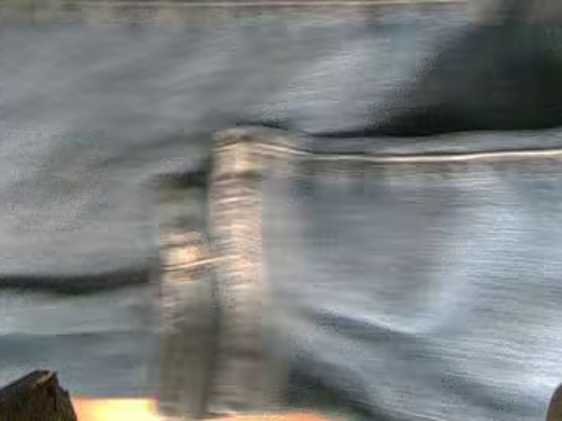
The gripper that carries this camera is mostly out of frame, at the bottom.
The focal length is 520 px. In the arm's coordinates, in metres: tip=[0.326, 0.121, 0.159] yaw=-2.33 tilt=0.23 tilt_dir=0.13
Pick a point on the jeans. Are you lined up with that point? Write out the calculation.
Jeans: pixel (493, 206)
Spot straight below the gripper: (367, 205)
Gap right in the picture ≈ 0.050 m
Gap up in the picture ≈ 0.005 m
Picture right, in the arm's axes = (cos(yaw), sin(yaw)) = (cos(-2.33), sin(-2.33)) = (-0.688, -0.725)
Picture up, in the arm's axes = (-sin(yaw), cos(yaw)) = (0.725, -0.688)
Move = gap right × picture right + gap up × picture up = 0.050 × (-0.688, -0.725) + 0.005 × (0.725, -0.688) = (-0.031, -0.040) m
New position = tip + move = (0.326, 0.121) + (-0.031, -0.040) = (0.295, 0.081) m
Length of the move = √((-0.031)² + (-0.040)²) = 0.051 m
Lined up (within 0.02 m)? 0.051 ≥ 0.02, so no
